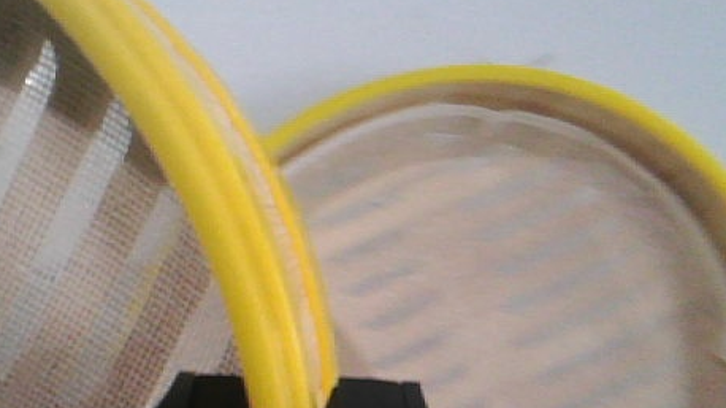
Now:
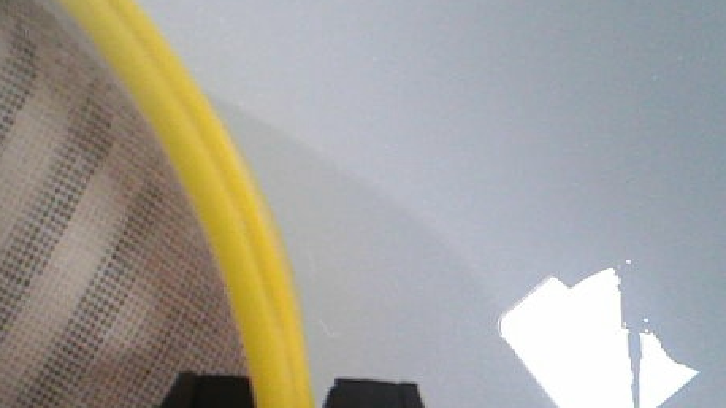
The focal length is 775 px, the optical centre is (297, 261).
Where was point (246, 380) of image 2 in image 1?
on the gripper
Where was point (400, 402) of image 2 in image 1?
on the gripper
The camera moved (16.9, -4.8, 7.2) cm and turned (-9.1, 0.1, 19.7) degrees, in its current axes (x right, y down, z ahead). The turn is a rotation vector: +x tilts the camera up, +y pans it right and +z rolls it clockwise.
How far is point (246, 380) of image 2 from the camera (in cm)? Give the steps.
In image 1: it moves with the camera, so can't triangulate
Estimated depth ≈ 11.2 cm
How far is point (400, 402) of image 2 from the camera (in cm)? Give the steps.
In image 1: it moves with the camera, so can't triangulate
Estimated depth ≈ 10.8 cm
